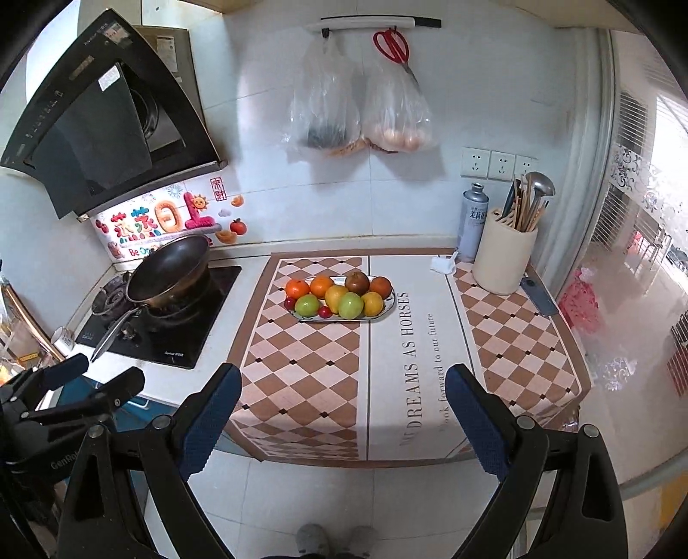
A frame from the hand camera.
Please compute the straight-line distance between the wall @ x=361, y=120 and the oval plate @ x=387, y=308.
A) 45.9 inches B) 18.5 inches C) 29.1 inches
B) 18.5 inches
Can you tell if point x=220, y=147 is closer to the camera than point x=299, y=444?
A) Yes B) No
B) No
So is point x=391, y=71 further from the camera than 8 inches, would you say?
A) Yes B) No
A) Yes
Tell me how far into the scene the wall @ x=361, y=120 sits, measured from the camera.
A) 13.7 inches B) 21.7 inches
B) 21.7 inches
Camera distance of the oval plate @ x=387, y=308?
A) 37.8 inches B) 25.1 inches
B) 25.1 inches
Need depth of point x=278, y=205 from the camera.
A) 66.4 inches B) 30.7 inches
B) 30.7 inches
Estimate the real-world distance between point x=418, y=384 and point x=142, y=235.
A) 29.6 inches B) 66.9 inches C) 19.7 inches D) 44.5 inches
D) 44.5 inches
